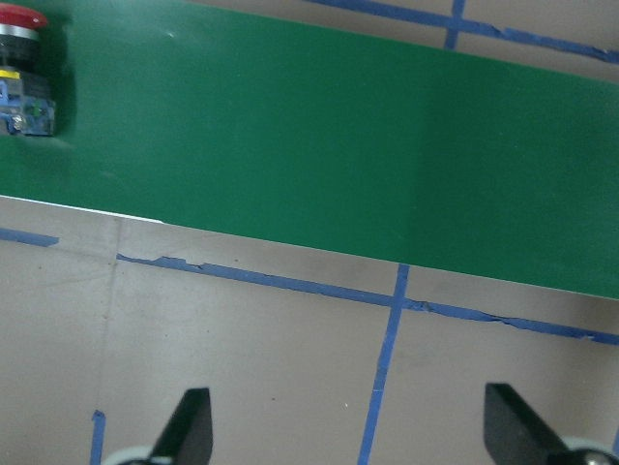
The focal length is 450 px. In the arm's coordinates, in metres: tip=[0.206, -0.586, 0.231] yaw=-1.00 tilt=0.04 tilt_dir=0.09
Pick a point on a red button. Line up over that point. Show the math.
Red button: at (14, 15)
Going straight down, the gripper lands at: (320, 277)
Gap right in the picture ~ -0.197 m
Gap up in the picture ~ 0.194 m
Picture right, in the arm's axes = (cos(yaw), sin(yaw)) = (cos(-1.00), sin(-1.00)) = (0.540, -0.841)
Picture up, in the arm's axes = (-sin(yaw), cos(yaw)) = (0.841, 0.540)
Move = gap right * picture right + gap up * picture up = -0.197 * (0.540, -0.841) + 0.194 * (0.841, 0.540) = (0.057, 0.270) m
Goal = tip + move = (0.206, -0.586) + (0.057, 0.270) = (0.263, -0.316) m
Distance to move = sqrt(0.057**2 + 0.270**2) = 0.276 m
Lined up before moving (within 0.02 m)? 0.276 >= 0.02, so no
